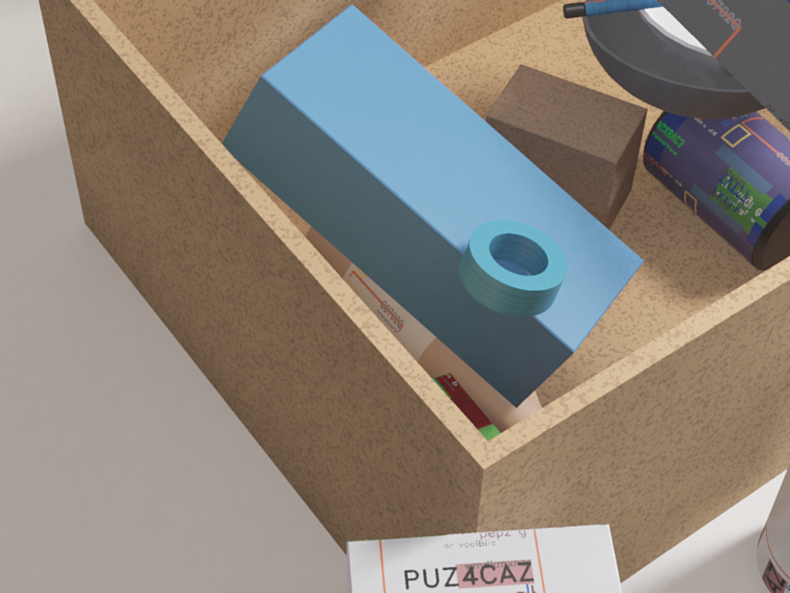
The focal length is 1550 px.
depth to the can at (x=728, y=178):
95 centimetres
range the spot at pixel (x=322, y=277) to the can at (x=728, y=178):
36 centimetres
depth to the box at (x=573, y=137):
95 centimetres
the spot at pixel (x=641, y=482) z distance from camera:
76 centimetres
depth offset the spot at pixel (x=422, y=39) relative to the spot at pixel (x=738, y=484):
22 centimetres
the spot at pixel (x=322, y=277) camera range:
70 centimetres
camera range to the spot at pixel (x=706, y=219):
98 centimetres
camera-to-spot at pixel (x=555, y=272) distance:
79 centimetres
